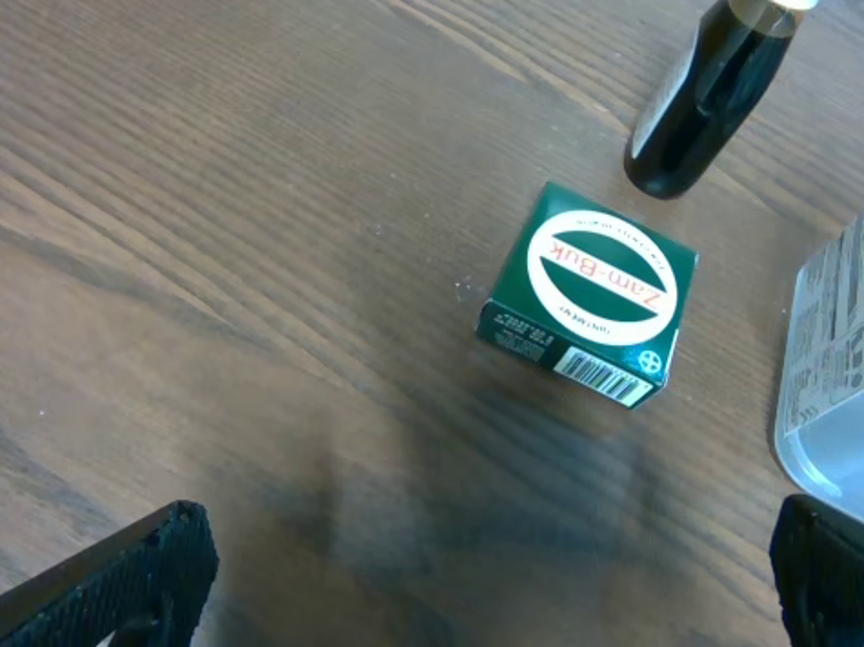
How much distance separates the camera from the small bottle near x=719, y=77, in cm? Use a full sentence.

The small bottle near x=719, y=77 is at a depth of 21.6cm.

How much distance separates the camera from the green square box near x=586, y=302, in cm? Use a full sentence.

The green square box near x=586, y=302 is at a depth of 20.0cm.

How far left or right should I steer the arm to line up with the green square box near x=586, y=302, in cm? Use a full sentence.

The horizontal offset in the image from the tool tip to the green square box near x=586, y=302 is 3.7cm right.

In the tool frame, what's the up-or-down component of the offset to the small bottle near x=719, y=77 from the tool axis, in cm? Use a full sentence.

The vertical component of the small bottle near x=719, y=77's offset from the gripper axis, in the wrist image, is 5.8cm up.

